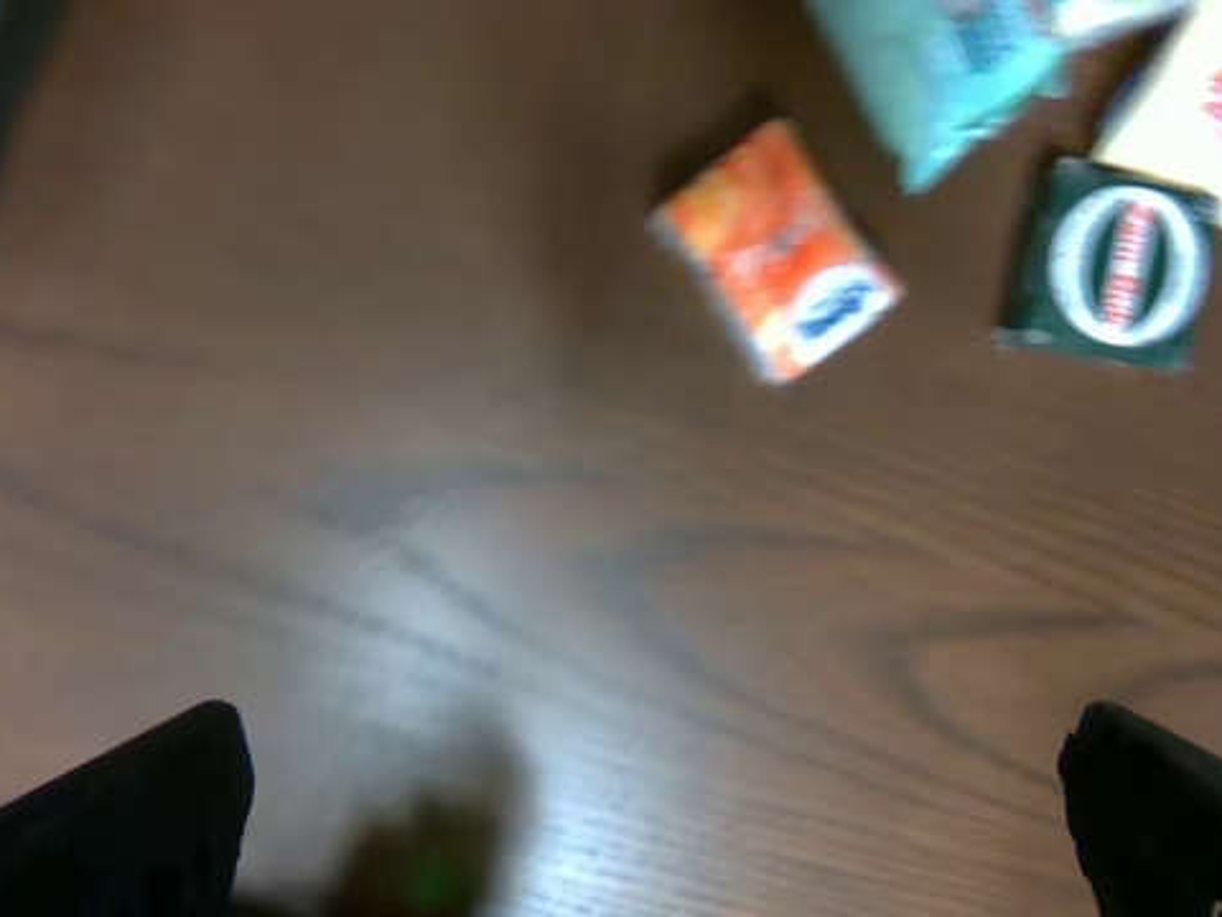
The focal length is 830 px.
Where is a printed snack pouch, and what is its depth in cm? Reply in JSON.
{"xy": [754, 225], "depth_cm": 26.9}
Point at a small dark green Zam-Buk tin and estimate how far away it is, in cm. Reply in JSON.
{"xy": [1116, 263], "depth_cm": 28.8}
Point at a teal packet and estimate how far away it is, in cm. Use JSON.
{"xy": [953, 62], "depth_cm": 27.1}
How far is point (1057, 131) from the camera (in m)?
0.31
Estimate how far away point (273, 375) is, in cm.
29.0
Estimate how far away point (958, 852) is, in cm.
33.2
